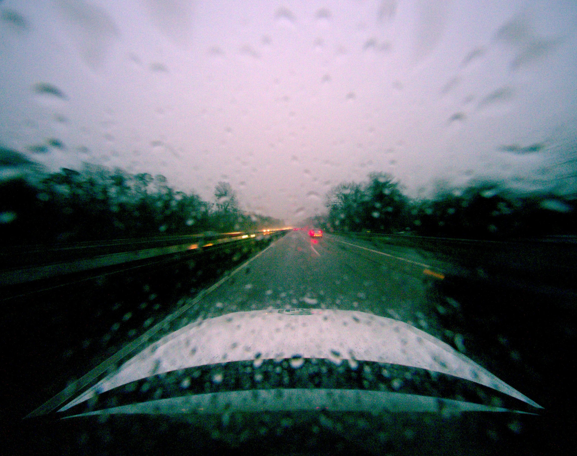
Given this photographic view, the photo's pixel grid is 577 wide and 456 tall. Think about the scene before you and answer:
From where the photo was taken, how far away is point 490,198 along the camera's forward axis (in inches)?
753

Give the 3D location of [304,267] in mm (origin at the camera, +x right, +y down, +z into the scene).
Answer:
(471, 1546, 8276)

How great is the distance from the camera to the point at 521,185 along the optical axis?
59.9ft

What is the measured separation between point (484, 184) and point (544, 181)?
5.00 m

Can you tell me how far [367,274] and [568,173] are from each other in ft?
50.6

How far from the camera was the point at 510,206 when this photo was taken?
18523 millimetres

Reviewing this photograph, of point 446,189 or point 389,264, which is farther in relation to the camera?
point 446,189

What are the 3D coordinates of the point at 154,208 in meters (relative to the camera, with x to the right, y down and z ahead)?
(-34.86, -4.59, 54.37)

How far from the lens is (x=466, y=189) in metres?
21.6

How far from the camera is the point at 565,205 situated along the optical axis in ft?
44.9

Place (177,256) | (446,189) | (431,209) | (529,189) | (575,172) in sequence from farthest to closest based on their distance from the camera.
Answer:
(431,209) > (446,189) > (529,189) > (575,172) > (177,256)

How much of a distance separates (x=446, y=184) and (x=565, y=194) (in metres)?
11.6

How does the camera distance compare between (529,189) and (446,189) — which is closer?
(529,189)

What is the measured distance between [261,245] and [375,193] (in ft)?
160

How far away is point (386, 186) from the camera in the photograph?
5734 centimetres

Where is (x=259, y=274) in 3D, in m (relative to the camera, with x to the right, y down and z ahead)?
(-1.06, 1.53, 7.00)

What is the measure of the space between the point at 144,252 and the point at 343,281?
5456mm

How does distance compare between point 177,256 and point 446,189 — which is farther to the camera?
point 446,189

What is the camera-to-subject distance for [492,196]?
18783mm

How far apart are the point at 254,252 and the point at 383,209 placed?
54.4 metres

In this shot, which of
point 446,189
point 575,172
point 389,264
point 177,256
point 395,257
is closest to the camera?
point 177,256

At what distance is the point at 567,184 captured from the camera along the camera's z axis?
12736 mm

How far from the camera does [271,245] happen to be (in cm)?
1956
